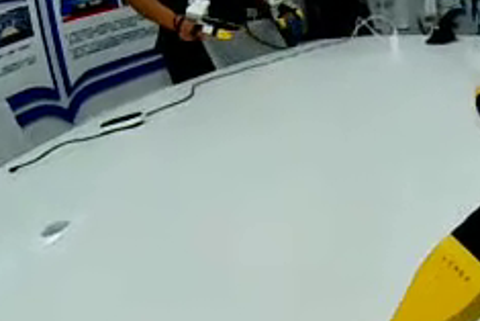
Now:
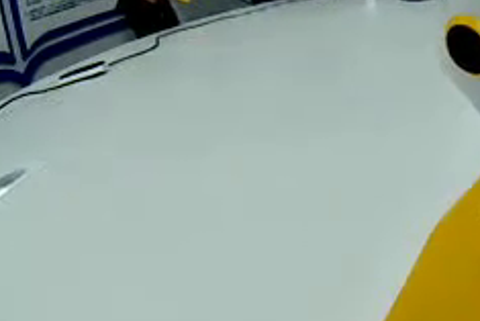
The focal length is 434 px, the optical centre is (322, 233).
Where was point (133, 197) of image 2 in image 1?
[159, 253]
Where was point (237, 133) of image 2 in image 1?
[249, 197]
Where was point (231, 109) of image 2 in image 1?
[247, 171]
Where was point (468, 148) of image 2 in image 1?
[441, 212]
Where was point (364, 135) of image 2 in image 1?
[353, 201]
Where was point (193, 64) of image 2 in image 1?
[221, 119]
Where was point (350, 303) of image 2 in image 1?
out of view
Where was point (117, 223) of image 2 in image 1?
[144, 276]
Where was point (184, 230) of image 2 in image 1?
[195, 284]
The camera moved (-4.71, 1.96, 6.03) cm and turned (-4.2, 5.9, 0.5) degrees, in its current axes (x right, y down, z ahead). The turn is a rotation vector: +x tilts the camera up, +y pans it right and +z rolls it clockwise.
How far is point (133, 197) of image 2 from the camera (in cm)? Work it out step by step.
Match in image 1: (159, 253)
Lens distortion: too large to triangulate
Estimated depth ≈ 29.8 cm
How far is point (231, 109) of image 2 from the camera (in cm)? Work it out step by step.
Match in image 1: (247, 171)
Lens distortion: too large to triangulate
Estimated depth ≈ 43.2 cm
